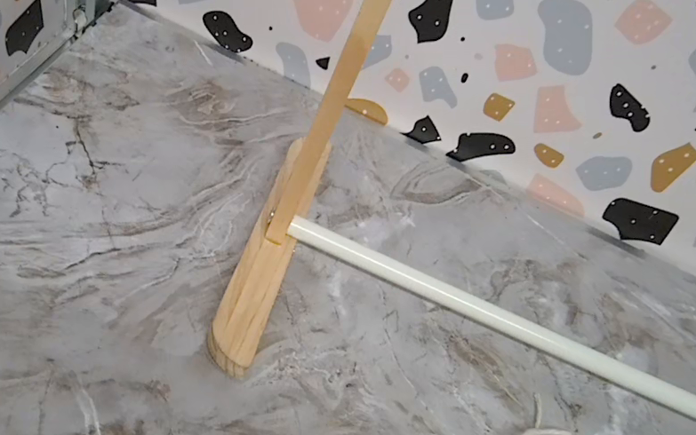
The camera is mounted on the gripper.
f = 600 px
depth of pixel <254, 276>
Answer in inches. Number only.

14.1

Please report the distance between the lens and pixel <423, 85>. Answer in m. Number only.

0.558

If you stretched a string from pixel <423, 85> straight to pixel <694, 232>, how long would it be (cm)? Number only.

25.7

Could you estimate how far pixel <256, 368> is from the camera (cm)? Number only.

33.0

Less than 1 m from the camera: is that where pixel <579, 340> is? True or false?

true

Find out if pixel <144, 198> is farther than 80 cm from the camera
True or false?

false

